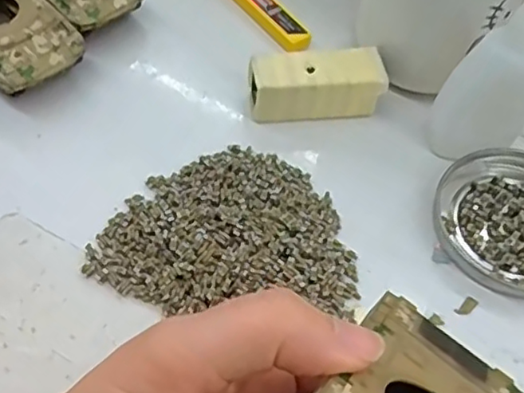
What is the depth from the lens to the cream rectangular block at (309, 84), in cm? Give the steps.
Edge pixels: (250, 88), (388, 80)
True size across the view ~ 7.2 cm
Size in the image = sqrt((388 - 250)**2 + (88 - 80)**2) = 138 px
Focal length ~ 610 px
Distance from the camera = focal length * true size / size in the image = 610 * 7.2 / 138 = 31.8 cm
